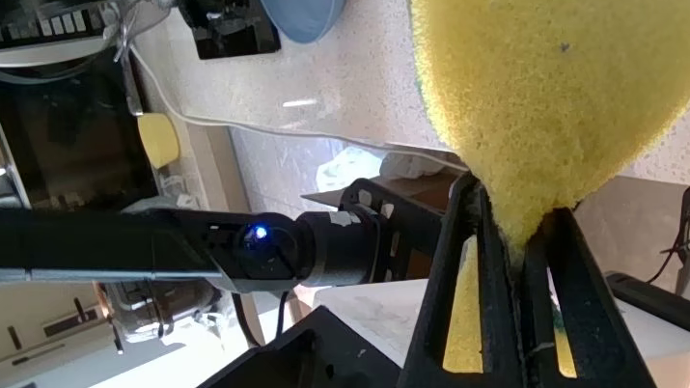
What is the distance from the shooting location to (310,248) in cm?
68.9

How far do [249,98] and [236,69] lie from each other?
4.8 centimetres

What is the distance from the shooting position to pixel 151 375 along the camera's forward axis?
3605mm

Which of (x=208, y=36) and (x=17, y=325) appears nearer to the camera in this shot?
(x=208, y=36)

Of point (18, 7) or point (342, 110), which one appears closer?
point (18, 7)

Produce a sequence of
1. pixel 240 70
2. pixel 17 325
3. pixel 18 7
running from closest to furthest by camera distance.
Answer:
pixel 18 7 → pixel 240 70 → pixel 17 325

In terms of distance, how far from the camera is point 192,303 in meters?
1.457

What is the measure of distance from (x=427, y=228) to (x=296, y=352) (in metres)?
0.329

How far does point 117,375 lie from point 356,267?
3.233 meters

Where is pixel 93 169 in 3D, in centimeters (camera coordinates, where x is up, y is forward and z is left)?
(5.3, 148.1, 54.8)

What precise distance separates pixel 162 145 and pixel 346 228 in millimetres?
824

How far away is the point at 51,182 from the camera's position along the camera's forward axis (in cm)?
144.5

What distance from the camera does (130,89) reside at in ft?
4.141

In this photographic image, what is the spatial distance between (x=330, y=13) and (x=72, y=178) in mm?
1012

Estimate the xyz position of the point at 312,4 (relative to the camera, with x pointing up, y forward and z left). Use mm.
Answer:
(199, 673, 32)

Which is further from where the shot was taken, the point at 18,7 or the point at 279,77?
the point at 279,77

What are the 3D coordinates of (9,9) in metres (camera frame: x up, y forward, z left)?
(0.151, 0.563, 0.271)

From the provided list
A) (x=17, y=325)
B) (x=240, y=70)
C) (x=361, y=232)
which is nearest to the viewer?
(x=361, y=232)

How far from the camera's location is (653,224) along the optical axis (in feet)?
3.895

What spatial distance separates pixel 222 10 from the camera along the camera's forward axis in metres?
0.991

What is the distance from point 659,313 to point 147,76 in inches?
47.83

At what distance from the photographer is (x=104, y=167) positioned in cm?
149.1

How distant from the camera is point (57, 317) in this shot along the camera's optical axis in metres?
3.718
